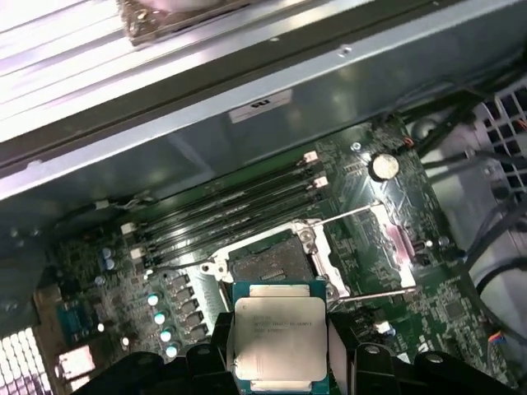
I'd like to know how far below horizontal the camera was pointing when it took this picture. around 83 degrees
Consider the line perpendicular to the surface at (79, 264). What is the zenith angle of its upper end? around 4 degrees
